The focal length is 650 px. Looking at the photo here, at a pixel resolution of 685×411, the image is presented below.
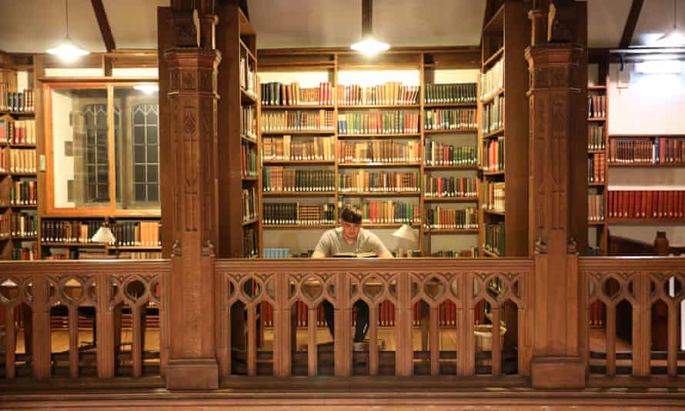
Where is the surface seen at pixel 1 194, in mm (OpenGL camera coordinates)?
(-3770, 124, -7223)

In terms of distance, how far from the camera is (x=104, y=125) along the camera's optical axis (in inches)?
284

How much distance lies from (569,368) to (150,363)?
9.05 ft

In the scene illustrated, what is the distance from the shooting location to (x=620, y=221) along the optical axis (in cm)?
717

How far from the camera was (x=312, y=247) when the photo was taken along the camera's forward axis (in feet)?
24.9

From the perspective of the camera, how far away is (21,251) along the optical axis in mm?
7398

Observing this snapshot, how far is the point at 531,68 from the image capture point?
4.18m

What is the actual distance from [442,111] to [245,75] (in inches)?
99.5

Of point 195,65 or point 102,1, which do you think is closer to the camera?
point 195,65

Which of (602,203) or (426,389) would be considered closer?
(426,389)

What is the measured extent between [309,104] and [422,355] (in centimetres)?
358

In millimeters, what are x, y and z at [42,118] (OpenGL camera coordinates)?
(-3282, 956, -7145)

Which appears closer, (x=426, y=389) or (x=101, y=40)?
(x=426, y=389)

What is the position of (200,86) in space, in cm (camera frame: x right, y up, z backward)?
(-90, 76, -414)

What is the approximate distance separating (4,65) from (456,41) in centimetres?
506

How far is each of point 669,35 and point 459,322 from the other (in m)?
4.04

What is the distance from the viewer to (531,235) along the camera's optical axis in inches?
168

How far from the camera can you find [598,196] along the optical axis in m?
7.07

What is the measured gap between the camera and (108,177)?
7211 millimetres

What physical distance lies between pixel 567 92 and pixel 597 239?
11.8 ft

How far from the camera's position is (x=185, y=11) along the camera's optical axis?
414 cm
